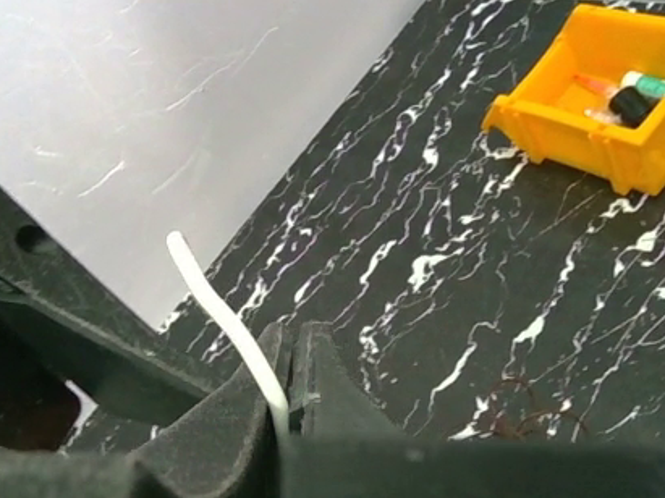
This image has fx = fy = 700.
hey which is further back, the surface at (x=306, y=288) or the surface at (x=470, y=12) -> surface at (x=470, y=12)
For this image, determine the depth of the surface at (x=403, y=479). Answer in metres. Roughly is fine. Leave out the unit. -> 0.03
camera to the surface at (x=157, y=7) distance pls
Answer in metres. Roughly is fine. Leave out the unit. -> 0.72
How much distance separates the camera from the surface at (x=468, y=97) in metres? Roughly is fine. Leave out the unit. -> 0.73
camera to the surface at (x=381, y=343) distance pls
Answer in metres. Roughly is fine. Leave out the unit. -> 0.61
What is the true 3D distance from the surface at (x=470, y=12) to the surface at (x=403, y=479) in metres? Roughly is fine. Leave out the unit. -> 0.85
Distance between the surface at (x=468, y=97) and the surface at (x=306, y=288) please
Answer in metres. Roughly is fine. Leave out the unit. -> 0.26
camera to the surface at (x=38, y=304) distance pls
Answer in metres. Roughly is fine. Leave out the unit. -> 0.17
